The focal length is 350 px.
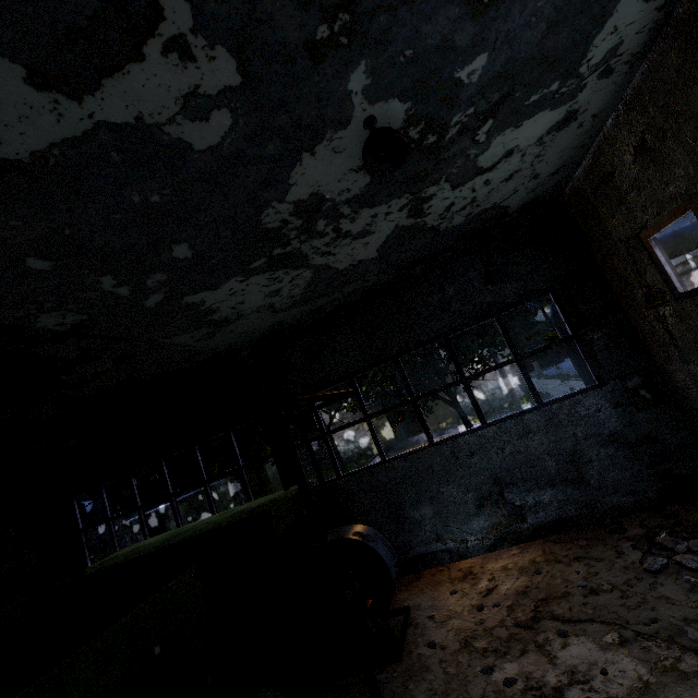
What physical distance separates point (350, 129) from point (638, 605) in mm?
7525

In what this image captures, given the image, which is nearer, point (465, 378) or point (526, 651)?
point (526, 651)

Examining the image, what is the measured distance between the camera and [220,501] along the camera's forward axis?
1922 cm

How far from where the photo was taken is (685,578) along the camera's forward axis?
5.18 m

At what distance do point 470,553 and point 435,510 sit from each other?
1172mm

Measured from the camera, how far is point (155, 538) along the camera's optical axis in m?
9.09

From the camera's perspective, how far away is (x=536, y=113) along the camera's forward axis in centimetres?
480

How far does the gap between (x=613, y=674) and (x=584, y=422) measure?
4.59 metres

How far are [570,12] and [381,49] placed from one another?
2082 millimetres

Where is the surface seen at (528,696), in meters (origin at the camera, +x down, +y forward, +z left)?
(4.37, 4.39, -2.26)

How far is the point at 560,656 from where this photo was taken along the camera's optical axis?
477 cm

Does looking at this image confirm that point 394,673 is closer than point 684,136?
No

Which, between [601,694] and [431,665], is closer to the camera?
[601,694]

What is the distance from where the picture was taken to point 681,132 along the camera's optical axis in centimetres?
455

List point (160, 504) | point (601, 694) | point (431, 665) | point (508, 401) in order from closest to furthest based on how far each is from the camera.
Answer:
point (601, 694), point (431, 665), point (160, 504), point (508, 401)

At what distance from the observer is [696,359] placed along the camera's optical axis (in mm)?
6137

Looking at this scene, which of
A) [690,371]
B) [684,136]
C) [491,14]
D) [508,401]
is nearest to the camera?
[491,14]

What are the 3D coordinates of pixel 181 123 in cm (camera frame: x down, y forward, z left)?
(-196, 304, 146)

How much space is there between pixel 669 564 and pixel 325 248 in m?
7.61

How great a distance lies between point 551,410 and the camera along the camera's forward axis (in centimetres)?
788

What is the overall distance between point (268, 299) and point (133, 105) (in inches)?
183

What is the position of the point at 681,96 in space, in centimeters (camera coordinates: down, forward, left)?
(-314, 434, -413)

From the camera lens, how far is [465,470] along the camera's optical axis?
8.30 m
